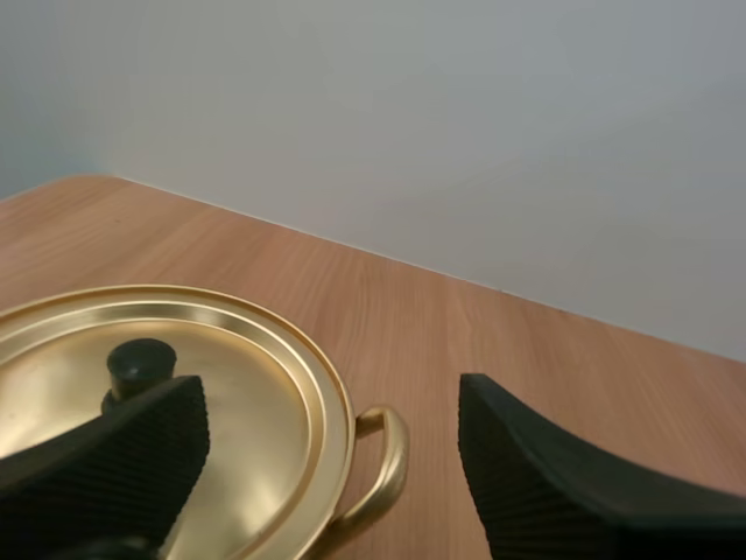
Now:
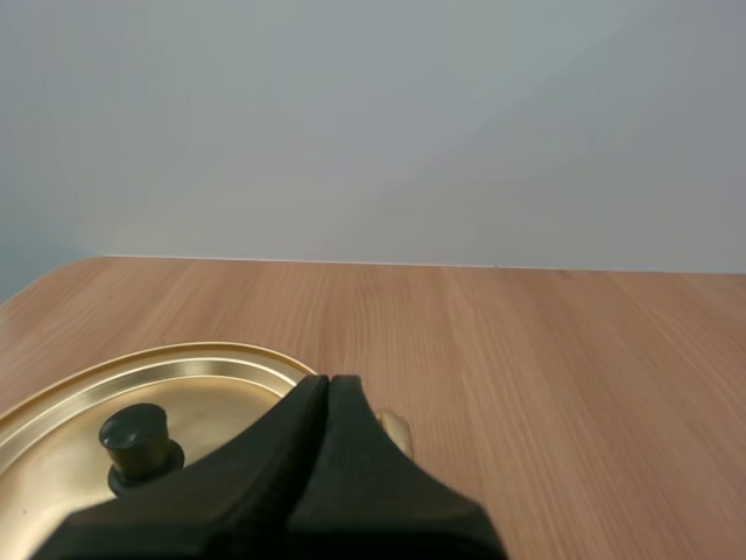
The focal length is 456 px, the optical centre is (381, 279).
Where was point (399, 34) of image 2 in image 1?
[473, 40]
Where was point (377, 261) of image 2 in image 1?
[387, 255]
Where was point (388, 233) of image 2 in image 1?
[406, 231]
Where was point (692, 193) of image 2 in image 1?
[705, 270]
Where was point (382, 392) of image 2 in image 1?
[369, 385]
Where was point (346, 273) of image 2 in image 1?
[355, 258]
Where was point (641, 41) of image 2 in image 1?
[701, 113]
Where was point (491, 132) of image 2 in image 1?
[533, 160]
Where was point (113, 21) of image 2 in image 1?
out of view
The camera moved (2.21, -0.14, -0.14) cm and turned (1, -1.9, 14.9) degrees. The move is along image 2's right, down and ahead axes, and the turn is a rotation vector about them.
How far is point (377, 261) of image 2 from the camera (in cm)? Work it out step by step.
Match in image 1: (387, 255)
Lens distortion: small
Without the rotation = (387, 255) rotated by (-1, 1.9, -14.9) degrees = (397, 260)
Parallax in x = 397 - 377 = 20 px
Pixels from centre = 397 - 381 = 16 px
Depth = (focal length × move right - pixels from centre × move ahead) / parallax = (456 × 2.21 - 16 × (-0.14)) / 20 = (1007.76 - (-2.24)) / 20 = 1010 / 20 = 50.5 cm
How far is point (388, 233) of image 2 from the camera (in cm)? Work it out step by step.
Match in image 1: (406, 231)
Lens distortion: small
Without the rotation = (406, 231) rotated by (-1, 1.9, -14.9) degrees = (409, 232)
Parallax in x = 409 - 388 = 21 px
Pixels from centre = 409 - 381 = 28 px
Depth = (focal length × move right - pixels from centre × move ahead) / parallax = (456 × 2.21 - 28 × (-0.14)) / 21 = (1007.76 - (-3.92)) / 21 = 1011.68 / 21 = 48.2 cm
